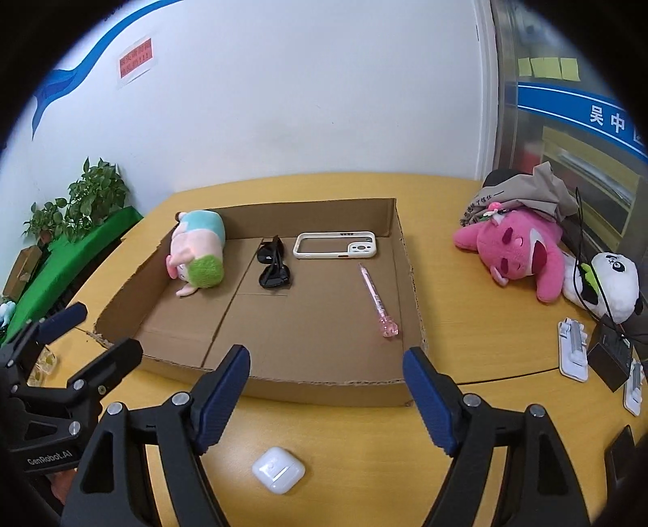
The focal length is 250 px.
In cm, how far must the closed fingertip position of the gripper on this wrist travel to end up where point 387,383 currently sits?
8.5

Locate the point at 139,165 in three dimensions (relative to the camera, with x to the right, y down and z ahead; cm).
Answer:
(-91.3, -56.4, 87.3)

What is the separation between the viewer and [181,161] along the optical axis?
0.87 m

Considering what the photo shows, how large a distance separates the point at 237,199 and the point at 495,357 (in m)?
0.80

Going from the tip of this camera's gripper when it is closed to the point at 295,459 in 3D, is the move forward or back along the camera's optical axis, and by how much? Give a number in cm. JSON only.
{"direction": "forward", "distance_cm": 6.4}

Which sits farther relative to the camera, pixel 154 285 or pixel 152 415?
pixel 154 285

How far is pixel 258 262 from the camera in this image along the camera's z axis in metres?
0.45

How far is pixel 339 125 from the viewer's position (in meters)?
0.76

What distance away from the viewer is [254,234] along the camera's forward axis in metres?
0.51

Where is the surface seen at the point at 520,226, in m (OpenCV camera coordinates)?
(0.322, -0.089, 0.313)

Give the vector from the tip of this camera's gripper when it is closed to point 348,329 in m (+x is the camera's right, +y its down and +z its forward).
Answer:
(0.029, 0.028, 0.193)

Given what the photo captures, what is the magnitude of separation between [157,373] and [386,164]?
3.008 ft

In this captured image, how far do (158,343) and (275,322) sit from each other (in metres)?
0.20

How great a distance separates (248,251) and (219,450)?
370 millimetres

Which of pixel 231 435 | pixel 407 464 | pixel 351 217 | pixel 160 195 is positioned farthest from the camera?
pixel 160 195

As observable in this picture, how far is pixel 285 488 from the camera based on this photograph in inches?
6.62

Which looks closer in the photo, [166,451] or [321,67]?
[166,451]

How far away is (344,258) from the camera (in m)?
0.44

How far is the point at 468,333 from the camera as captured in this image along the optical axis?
30.0 centimetres

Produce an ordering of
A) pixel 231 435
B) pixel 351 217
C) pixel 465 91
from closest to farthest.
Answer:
pixel 231 435, pixel 351 217, pixel 465 91

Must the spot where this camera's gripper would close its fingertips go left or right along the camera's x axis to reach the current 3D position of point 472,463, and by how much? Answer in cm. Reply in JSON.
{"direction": "right", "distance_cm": 3.9}

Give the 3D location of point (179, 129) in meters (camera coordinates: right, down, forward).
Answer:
(-0.615, -0.633, 0.769)

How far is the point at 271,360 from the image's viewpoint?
29.4 centimetres

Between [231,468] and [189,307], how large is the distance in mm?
270

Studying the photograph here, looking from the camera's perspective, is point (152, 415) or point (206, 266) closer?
point (152, 415)

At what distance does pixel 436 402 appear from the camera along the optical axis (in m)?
0.08

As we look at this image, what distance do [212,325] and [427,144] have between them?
0.89 meters
